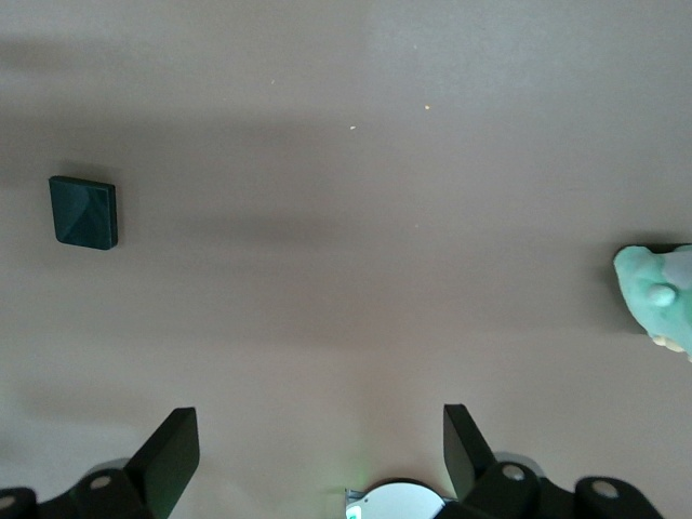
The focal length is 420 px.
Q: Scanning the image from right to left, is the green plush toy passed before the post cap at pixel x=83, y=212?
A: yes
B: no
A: A
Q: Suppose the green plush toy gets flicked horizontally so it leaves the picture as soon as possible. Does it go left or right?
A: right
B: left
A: A
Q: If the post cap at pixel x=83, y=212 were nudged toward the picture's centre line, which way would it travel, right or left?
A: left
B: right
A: B
